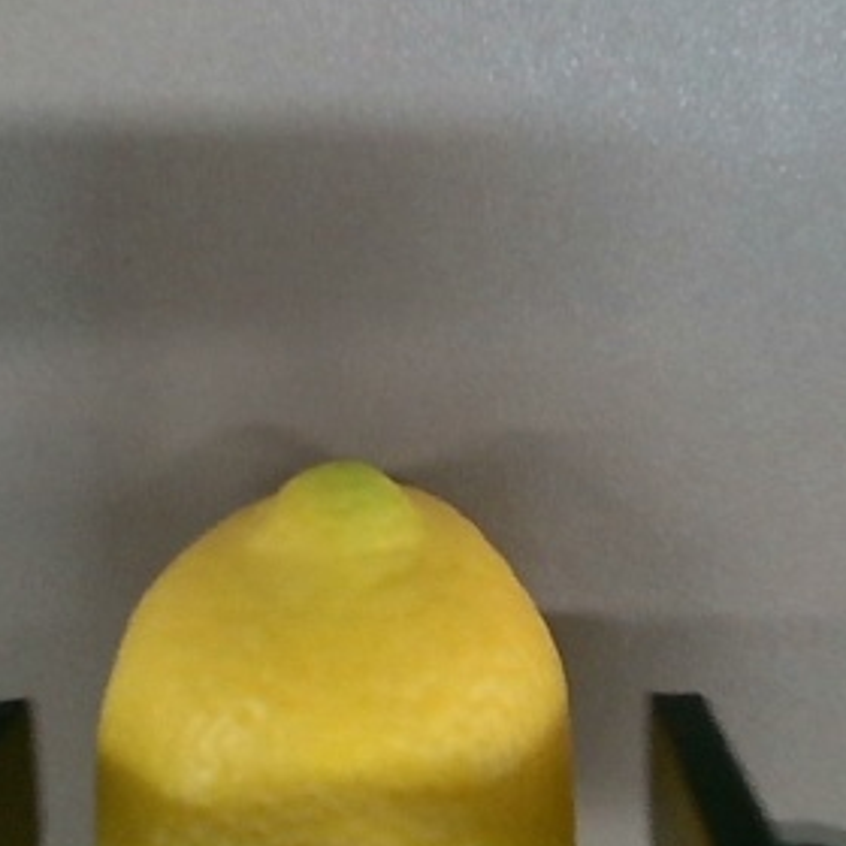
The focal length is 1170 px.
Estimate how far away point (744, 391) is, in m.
0.166
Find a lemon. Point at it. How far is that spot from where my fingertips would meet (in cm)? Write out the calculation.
Where the fingertips would meet: pixel (341, 729), depth ≈ 16.4 cm
Lemon: pixel (333, 750), depth ≈ 12.7 cm
Ahead = object depth - fingertip depth = 12.7 - 16.4 = -3.7 cm
Right of the fingertips ≈ 0.2 cm
Down from the fingertips ≈ -1.1 cm
Straight-line distance = √(ahead² + right² + down²) = √((-3.7)² + 0.2² + (-1.1)²) = 3.9 cm
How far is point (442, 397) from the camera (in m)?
0.168
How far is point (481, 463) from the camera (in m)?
0.169
